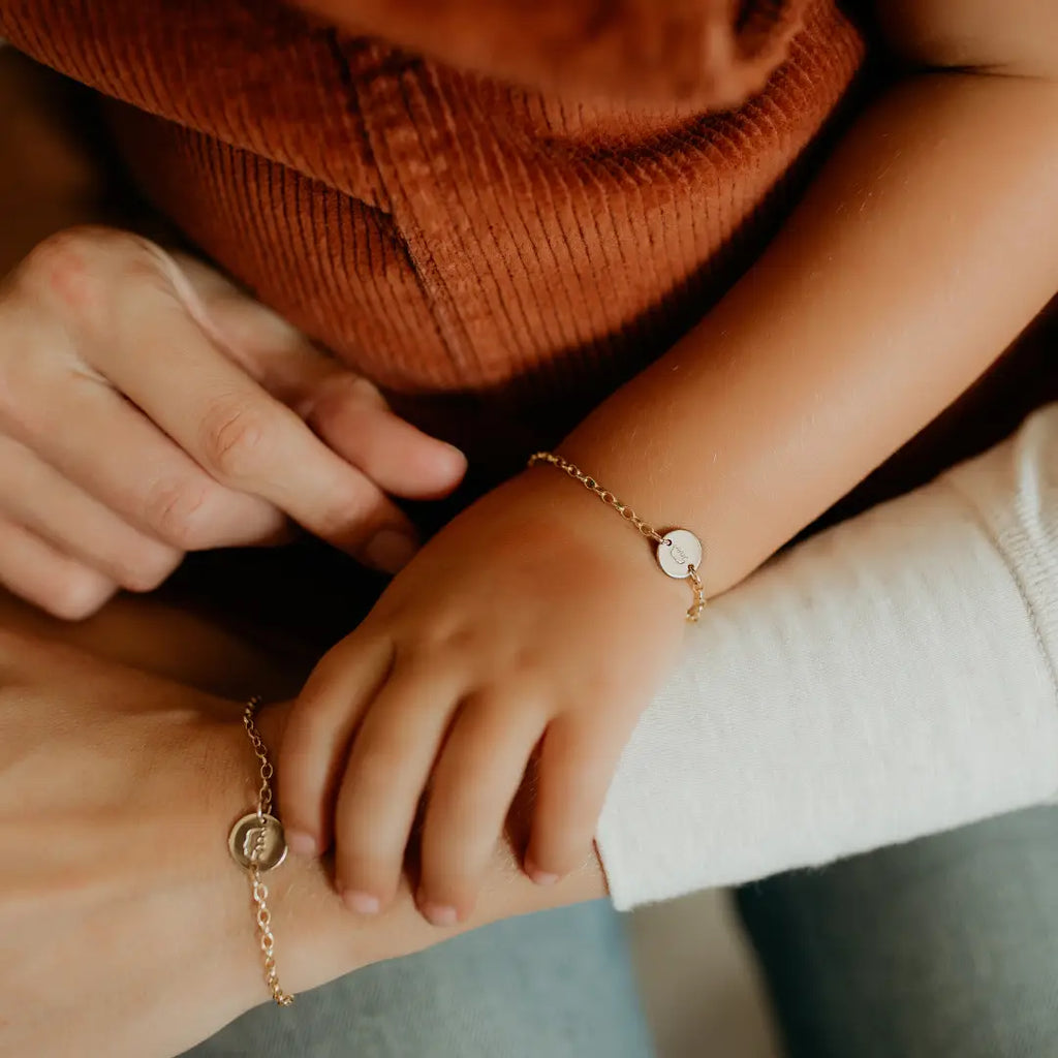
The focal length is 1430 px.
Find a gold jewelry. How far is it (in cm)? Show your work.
Position in the image: (261, 851)
Edges: (251, 699), (276, 1004)
Size in pixels = √((276 − 251)² + (1004 − 699)²) = 306 px
Physical size ≈ 5.6 cm
Depth = focal length × physical size ÷ size in pixels = 1430 × 5.6 ÷ 306 = 26.2 cm
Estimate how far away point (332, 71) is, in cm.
24.2
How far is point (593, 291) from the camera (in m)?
0.28
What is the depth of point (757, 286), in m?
0.27
